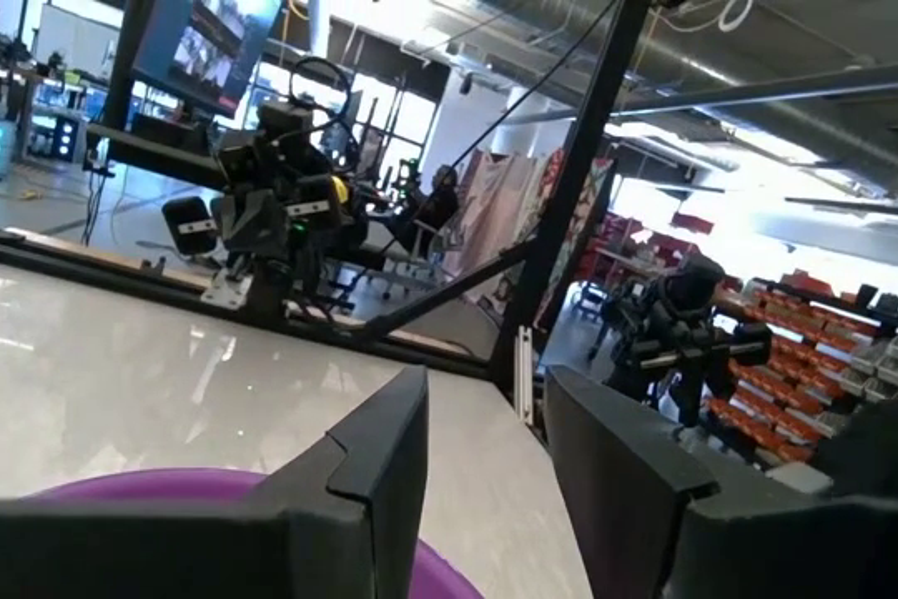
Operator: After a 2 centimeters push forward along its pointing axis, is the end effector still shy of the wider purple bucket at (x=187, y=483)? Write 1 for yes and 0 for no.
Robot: 1
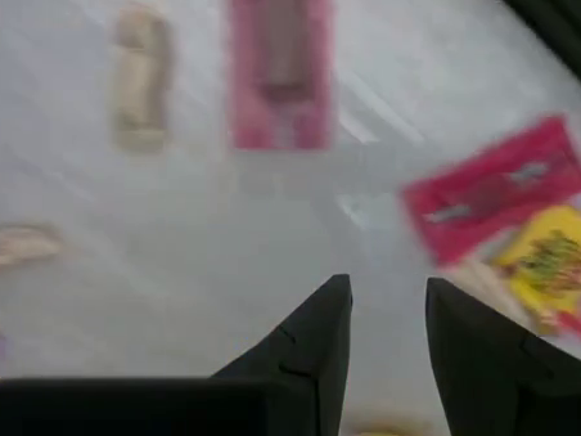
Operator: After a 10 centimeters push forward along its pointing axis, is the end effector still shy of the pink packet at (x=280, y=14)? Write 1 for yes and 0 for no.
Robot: 1
